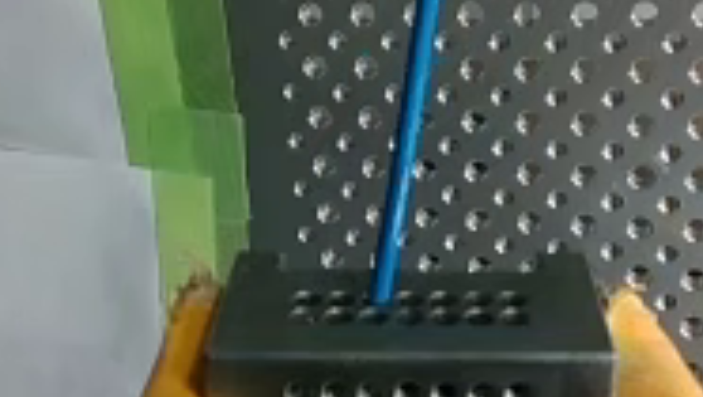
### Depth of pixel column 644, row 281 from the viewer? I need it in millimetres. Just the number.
423

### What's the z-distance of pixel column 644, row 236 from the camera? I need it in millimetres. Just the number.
418

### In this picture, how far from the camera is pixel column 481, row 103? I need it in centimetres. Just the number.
41.2

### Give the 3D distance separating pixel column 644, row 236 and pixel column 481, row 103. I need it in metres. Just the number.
0.078

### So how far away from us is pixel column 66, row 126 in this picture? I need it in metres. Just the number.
0.467

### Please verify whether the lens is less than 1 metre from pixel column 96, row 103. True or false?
True.

